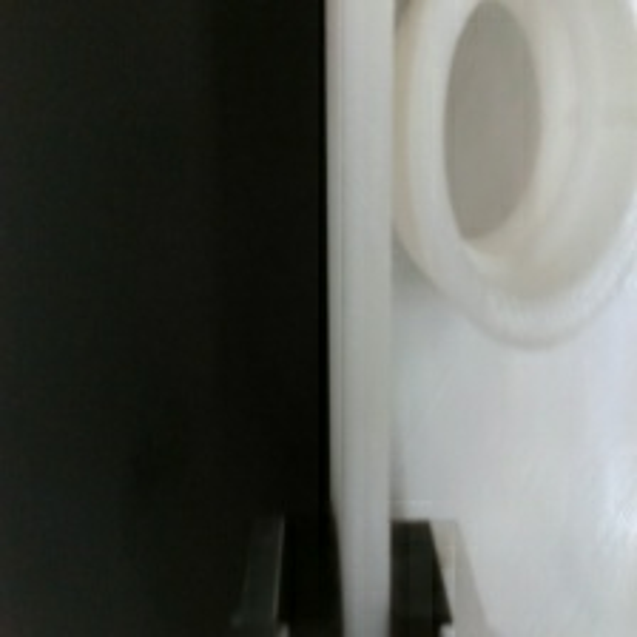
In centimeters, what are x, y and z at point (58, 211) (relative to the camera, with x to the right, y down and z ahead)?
(-4.7, -1.0, 8.0)

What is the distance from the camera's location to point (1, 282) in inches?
3.17

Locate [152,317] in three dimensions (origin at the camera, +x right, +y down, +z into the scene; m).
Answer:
(-0.032, 0.000, 0.083)

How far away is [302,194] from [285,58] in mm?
14

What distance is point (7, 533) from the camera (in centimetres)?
8.5

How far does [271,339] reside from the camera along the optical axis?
8.6cm

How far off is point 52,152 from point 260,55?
1.48 inches

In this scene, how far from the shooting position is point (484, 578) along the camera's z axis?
109 mm

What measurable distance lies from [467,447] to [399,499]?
17 millimetres

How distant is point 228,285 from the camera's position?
8.4cm

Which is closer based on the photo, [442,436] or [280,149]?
[280,149]

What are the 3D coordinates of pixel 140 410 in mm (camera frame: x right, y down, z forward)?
(-34, 10, 85)

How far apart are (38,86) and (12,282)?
0.066 ft

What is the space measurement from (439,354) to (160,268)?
60 millimetres

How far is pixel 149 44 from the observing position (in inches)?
3.08

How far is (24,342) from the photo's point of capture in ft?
0.269

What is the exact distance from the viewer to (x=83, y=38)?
7.7cm

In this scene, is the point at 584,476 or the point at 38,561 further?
the point at 584,476

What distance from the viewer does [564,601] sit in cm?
11.1

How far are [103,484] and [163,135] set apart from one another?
39 millimetres

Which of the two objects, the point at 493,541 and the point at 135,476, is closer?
the point at 135,476
